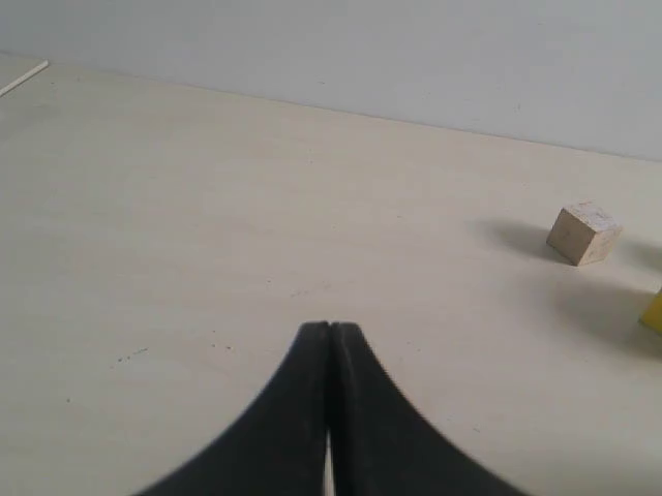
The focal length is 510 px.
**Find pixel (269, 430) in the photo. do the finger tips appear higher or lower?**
In the photo, the finger tips appear higher than pixel (269, 430).

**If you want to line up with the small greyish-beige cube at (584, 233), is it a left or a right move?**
Right, I think.

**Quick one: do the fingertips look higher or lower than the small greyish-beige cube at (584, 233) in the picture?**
The fingertips are lower in the picture.

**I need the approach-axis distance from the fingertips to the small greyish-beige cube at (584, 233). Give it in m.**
About 0.317 m along the axis.

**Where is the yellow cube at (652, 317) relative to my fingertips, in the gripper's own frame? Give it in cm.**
The TCP reaches the yellow cube at (652, 317) after a tool-frame translation of 25.0 cm right, 13.7 cm down and 24.9 cm forward.

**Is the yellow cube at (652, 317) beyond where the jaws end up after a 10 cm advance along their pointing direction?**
yes

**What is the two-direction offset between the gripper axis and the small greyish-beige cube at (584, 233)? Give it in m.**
It's 0.222 m right and 0.092 m down in the gripper's frame.

